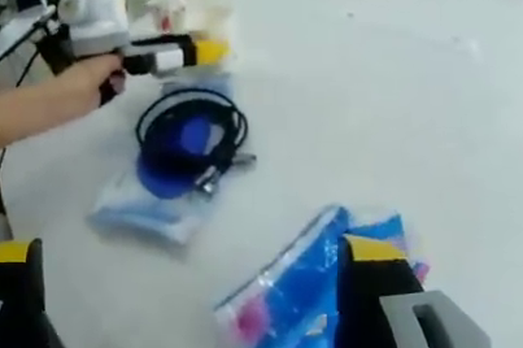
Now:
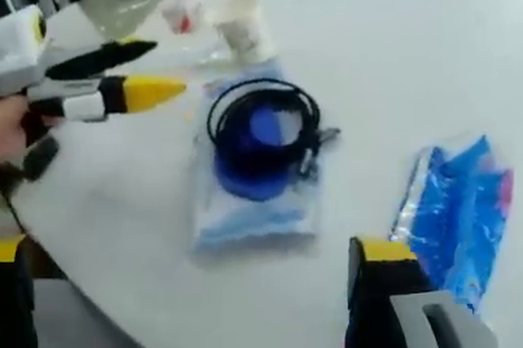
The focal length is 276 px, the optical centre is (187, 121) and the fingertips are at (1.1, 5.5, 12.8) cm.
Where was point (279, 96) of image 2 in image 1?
[218, 110]
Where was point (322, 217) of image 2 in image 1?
[204, 233]
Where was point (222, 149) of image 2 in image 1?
[148, 142]
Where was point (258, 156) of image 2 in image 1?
[171, 157]
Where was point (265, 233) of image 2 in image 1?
[146, 227]
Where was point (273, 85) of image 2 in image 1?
[216, 98]
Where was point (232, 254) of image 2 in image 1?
[121, 236]
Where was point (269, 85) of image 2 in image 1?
[213, 97]
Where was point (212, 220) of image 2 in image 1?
[116, 199]
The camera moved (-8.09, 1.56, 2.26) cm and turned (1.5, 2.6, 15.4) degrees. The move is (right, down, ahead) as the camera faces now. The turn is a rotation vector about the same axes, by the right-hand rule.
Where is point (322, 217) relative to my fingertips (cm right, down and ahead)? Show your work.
Same point in image 1: (204, 233)
Lens distortion: too large to triangulate
Depth ≈ 19.6 cm
Right of the camera ≈ 11.0 cm
Down from the camera ≈ 7.8 cm
Offset = (right, down, depth) - fingertips = (11.0, 7.8, 19.6) - (1.1, 5.5, 12.8) = (9.9, 2.3, 6.8) cm
Between the fingers? no
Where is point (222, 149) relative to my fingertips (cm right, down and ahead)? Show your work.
Same point in image 1: (148, 142)
Lens distortion: small
Without the rotation = (148, 142) rotated by (-1.5, -2.6, -15.4) degrees = (143, 161)
Parallax in x = 143 - 222 = -79 px
Pixels from centre = 143 - 187 = -44 px
Depth = (focal length × move right - pixels from centre × move ahead) / parallax = (276 × (-8.09) - (-44) × 2.26) / (-79) = (-2232.84 - (-99.44)) / (-79) = -2133.4 / (-79) = 27.0 cm
Right of the camera = (x - centre x) × depth / focal length = (222 - 187) × 27.0 / 276 = 3.4 cm
Down from the camera = (y - centre y) × depth / focal length = (149 - 121) × 27.0 / 276 = 2.7 cm
Offset = (right, down, depth) - fingertips = (3.4, 2.7, 27.0) - (1.1, 5.5, 12.8) = (2.3, -2.8, 14.2) cm
Between the fingers? no
